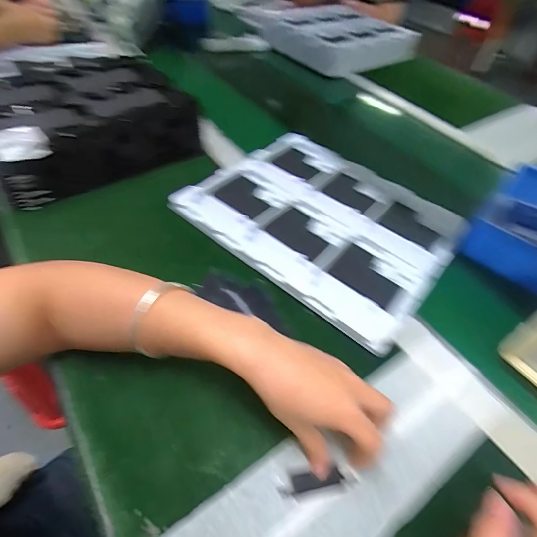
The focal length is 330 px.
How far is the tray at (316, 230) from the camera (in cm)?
47.3
